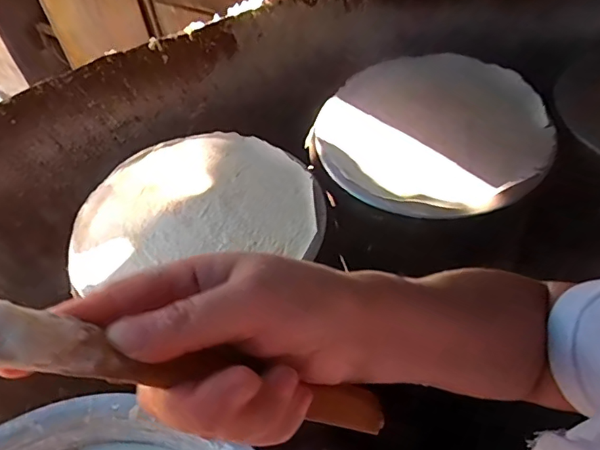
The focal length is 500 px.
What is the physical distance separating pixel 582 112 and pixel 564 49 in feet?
0.54

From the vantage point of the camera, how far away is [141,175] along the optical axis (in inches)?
33.50

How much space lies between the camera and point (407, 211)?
2.454ft

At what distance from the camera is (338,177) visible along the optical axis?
822 millimetres

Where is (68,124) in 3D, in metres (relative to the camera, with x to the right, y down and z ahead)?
(-0.420, -0.183, 0.918)

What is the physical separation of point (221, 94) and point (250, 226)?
42.3 cm

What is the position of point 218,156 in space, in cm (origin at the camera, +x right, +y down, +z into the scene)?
(-14.0, -11.7, 86.7)

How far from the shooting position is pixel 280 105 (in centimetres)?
115.0

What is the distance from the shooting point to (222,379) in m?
0.19

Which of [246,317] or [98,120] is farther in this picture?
[98,120]

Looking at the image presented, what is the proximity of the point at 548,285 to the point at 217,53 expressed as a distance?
2.647 feet

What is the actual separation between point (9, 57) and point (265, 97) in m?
1.96

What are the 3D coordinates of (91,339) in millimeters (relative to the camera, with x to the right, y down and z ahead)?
(-76, 42, 185)

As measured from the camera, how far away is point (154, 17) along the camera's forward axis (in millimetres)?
1920

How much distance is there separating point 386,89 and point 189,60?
0.38 metres

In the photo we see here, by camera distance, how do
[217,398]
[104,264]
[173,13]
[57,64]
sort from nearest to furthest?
[217,398], [104,264], [173,13], [57,64]

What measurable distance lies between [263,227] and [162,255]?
15.0 centimetres

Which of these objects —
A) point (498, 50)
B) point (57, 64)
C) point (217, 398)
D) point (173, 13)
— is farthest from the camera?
point (57, 64)

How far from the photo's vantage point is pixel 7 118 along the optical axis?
829 mm

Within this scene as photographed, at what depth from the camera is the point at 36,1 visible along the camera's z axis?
2.28 m

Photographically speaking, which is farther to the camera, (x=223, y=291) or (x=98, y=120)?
(x=98, y=120)

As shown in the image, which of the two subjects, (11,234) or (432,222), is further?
(11,234)

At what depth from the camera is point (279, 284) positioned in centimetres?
20.8
